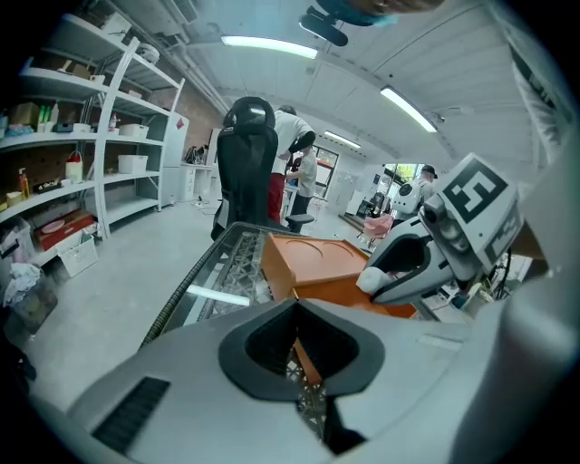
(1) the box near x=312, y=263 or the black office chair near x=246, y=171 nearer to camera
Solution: The box.
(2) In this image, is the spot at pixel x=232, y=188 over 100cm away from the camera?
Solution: No.
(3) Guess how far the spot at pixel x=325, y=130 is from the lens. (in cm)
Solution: 361.1cm.
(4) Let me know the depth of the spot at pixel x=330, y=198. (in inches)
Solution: 210.2in.
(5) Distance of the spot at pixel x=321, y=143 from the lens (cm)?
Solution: 456.1cm.
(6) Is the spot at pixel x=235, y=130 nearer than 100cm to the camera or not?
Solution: Yes.
